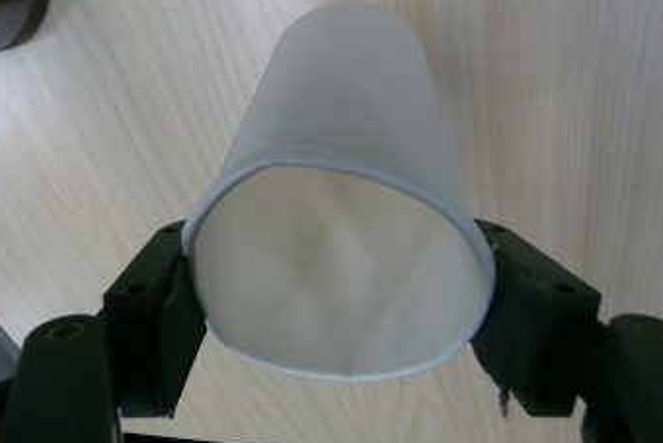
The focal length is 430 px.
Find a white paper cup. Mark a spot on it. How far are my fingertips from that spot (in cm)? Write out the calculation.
Where the fingertips would meet: pixel (330, 243), depth ≈ 11.4 cm
White paper cup: pixel (336, 248), depth ≈ 11.2 cm
Ahead = object depth − fingertip depth = 11.2 − 11.4 = -0.2 cm
Right of the fingertips ≈ 0.1 cm
Down from the fingertips ≈ 0.1 cm
Straight-line distance = √(ahead² + right² + down²) = √((-0.2)² + 0.1² + 0.1²) = 0.2 cm
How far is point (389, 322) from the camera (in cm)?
9.4
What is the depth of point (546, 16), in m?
0.154
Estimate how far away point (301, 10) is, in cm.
17.3
